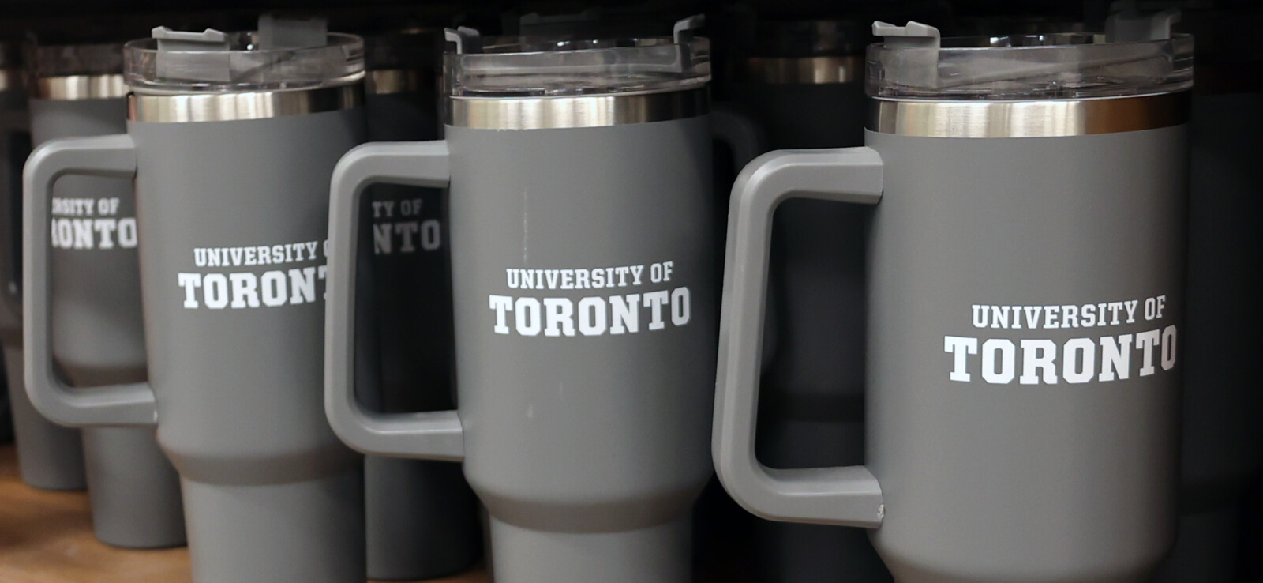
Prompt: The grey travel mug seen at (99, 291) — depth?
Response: The camera sees the grey travel mug seen at (99, 291) at a depth of 97.1cm.

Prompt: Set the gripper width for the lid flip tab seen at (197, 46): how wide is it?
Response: Measured across, the lid flip tab seen at (197, 46) comes to 1.8cm.

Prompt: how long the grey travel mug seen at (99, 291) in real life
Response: The physical length of the grey travel mug seen at (99, 291) comes to roughly 22.9cm.

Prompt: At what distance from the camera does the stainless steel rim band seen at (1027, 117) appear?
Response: The distance between the lens and the stainless steel rim band seen at (1027, 117) is 71.3cm.

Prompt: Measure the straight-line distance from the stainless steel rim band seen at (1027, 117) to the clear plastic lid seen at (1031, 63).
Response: A straight line from the stainless steel rim band seen at (1027, 117) to the clear plastic lid seen at (1031, 63) would be 2.0cm long.

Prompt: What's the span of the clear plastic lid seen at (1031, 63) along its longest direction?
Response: At its longest, the clear plastic lid seen at (1031, 63) measures roughly 10.8cm.

